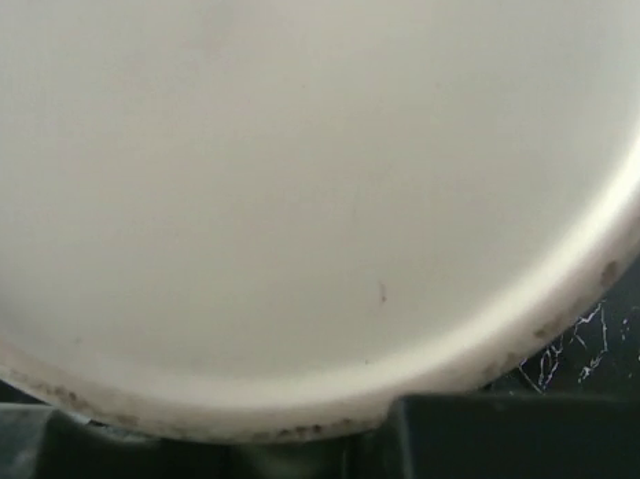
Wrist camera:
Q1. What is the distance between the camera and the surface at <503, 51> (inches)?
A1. About 3.2 in.

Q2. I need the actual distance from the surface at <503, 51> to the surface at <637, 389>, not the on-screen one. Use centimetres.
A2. About 42.2 cm.

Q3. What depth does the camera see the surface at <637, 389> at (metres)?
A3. About 0.413 m.

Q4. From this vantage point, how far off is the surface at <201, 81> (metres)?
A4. About 0.084 m.

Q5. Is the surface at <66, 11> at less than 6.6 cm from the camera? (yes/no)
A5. No.

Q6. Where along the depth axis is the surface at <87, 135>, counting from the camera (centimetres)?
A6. About 8.3 cm.

